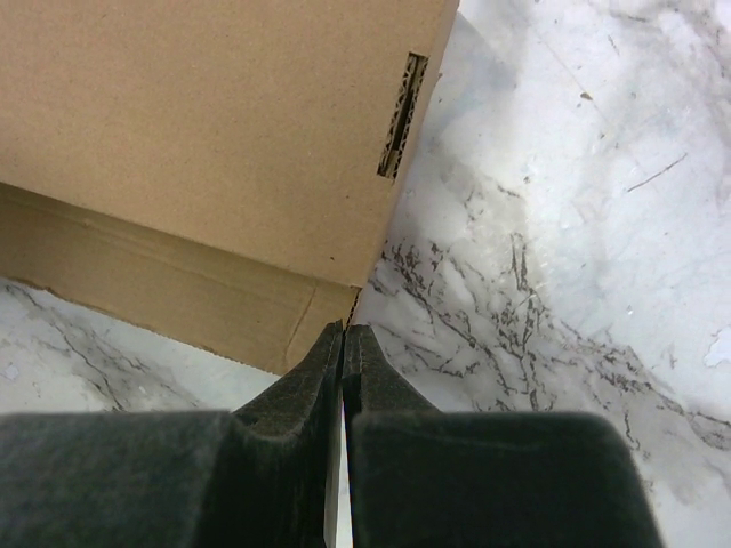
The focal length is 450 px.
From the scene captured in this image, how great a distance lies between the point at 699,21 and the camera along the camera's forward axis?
143 mm

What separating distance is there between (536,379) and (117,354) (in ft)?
0.570

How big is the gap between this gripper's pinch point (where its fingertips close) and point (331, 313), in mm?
14

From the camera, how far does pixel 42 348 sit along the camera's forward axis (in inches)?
7.75

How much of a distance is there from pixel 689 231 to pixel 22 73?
212 mm

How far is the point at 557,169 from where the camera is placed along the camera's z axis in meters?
0.156

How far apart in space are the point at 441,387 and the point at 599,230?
0.082 m

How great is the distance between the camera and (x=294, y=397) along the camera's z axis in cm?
8.5

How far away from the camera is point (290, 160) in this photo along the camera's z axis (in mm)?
117

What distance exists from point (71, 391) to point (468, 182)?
0.193 metres

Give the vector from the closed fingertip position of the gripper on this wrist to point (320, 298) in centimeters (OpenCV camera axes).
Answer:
(-1.0, -1.0, 1.3)

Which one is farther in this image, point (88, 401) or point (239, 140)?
point (88, 401)

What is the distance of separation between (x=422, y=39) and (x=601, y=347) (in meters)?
0.125

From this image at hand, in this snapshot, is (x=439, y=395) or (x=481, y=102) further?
(x=439, y=395)

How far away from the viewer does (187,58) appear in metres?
0.115

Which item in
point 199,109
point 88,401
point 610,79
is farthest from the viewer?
point 88,401

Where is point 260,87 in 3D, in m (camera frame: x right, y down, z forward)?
(-0.027, -0.048, 0.114)

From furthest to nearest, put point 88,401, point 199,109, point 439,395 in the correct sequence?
point 88,401 → point 439,395 → point 199,109

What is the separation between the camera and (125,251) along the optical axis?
17.1 centimetres

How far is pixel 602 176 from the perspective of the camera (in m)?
0.155

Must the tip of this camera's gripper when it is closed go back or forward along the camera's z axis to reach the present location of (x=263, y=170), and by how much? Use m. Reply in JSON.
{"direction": "back", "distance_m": 0.031}

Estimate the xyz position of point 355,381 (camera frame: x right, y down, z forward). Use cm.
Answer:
(-0.2, 2.2, 9.3)

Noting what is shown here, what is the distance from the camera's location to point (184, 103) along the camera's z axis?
0.118 m

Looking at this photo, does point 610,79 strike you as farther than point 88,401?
No

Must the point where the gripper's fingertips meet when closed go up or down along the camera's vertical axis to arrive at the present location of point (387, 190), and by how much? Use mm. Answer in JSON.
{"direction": "up", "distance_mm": 41}

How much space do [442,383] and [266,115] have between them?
0.383 ft

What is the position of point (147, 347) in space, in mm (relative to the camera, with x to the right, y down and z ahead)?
(-93, 30, 190)
